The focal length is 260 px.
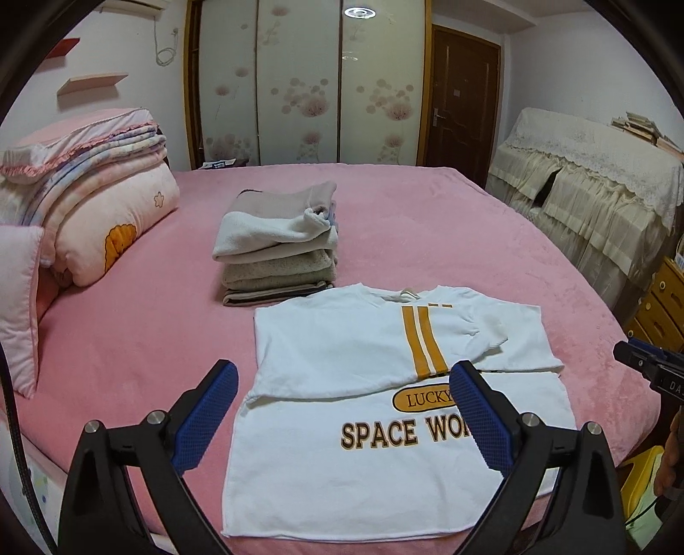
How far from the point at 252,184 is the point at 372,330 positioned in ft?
3.501

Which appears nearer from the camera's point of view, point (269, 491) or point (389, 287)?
point (269, 491)

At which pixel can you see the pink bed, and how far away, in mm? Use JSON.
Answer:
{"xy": [128, 341], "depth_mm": 393}

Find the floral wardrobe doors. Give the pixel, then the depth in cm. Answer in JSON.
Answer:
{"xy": [308, 85], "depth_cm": 168.1}

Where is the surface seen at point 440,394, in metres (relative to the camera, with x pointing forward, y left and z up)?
(0.341, -0.144, -0.148)

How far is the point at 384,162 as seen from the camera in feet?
6.914

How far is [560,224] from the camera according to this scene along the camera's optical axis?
1035 millimetres

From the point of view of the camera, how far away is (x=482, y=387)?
8.7 cm

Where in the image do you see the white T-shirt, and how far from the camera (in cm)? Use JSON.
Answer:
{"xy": [384, 384], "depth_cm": 35.3}

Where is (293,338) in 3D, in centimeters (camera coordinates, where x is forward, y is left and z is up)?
(41.3, 7.5, -7.4)

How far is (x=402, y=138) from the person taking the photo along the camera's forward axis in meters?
1.962

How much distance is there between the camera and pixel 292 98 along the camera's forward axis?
175.5 centimetres

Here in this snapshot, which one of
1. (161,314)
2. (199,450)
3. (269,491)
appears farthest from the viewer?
(161,314)

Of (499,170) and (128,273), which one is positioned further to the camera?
(499,170)

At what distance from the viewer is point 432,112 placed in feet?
7.412

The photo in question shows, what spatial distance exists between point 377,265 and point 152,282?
0.558 m

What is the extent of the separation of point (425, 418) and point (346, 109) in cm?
226.1

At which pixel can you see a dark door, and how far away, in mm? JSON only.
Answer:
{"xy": [464, 94], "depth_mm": 2076}

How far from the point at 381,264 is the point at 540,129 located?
6.148ft

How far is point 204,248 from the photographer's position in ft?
2.222

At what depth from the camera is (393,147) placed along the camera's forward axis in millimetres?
2015
